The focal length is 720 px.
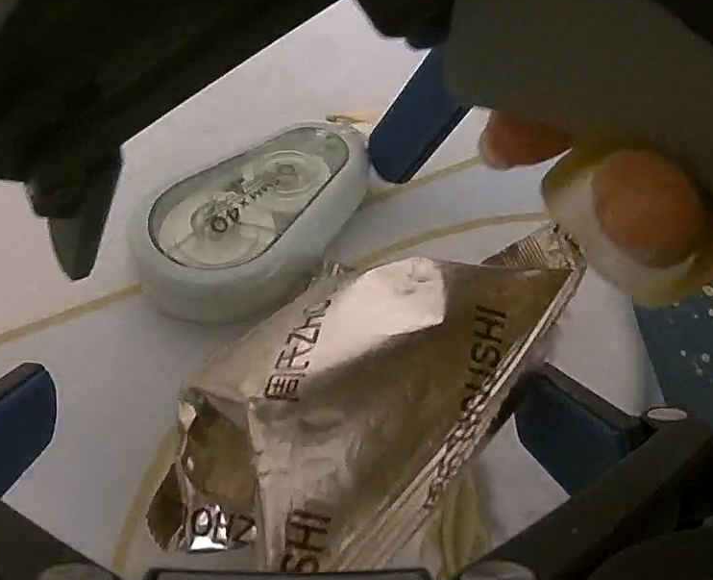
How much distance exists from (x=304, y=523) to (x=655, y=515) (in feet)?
0.163

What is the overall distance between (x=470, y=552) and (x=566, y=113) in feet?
0.342

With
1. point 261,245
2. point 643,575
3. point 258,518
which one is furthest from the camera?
point 261,245

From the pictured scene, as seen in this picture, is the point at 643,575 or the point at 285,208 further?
the point at 285,208

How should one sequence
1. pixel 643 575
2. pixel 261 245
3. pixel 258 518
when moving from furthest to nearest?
pixel 261 245 → pixel 258 518 → pixel 643 575

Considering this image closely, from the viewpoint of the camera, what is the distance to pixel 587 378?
0.593ft

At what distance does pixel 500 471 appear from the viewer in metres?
0.164

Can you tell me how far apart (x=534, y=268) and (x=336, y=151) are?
0.316 ft

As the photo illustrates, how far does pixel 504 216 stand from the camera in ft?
0.704

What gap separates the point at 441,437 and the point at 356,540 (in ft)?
0.067

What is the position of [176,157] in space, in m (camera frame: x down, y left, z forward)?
(-0.042, 0.058, 0.224)

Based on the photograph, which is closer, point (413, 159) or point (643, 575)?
point (643, 575)

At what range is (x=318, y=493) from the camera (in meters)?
0.104

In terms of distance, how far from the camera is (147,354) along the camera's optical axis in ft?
0.588

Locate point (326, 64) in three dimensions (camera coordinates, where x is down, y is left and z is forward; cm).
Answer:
(-8.3, 1.1, 25.9)

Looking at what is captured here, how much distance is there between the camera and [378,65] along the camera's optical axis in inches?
10.24

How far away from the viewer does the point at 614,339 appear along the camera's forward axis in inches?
7.42

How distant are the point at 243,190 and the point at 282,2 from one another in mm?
117

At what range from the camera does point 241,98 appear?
0.245 m

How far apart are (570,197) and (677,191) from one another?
18 mm

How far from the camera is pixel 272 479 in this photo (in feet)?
0.340

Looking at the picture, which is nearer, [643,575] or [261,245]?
[643,575]

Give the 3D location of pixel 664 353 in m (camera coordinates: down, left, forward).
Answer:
(0.019, -0.085, 0.186)
